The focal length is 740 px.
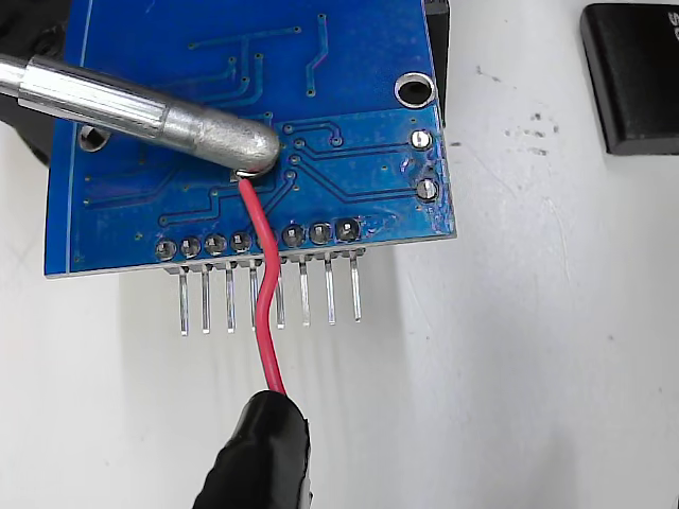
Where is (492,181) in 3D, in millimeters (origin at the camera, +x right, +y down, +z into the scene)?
(41, -23, 222)

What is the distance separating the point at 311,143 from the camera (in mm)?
146

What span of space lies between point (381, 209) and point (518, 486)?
4.12 inches

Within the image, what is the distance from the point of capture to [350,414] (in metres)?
0.210

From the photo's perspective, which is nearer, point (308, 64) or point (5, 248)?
point (308, 64)

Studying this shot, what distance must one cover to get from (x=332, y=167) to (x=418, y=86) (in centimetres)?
2.5

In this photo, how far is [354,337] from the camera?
21.5cm

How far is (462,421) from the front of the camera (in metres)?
0.206

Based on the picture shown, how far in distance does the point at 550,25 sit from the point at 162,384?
175mm

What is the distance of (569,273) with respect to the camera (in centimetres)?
21.3

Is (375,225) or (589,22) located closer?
(375,225)

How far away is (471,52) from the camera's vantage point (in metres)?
0.234

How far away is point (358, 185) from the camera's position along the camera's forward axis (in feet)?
0.469

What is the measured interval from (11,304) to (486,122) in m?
0.174

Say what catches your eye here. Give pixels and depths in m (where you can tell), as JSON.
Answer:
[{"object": "black block", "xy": [632, 73], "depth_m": 0.211}, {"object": "red wire", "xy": [266, 308]}, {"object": "ring", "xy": [246, 171]}]

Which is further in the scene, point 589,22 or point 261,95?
point 589,22

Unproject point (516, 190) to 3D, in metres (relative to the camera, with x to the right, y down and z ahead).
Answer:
(0.048, -0.020, 0.221)

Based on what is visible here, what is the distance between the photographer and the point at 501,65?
23.2 centimetres
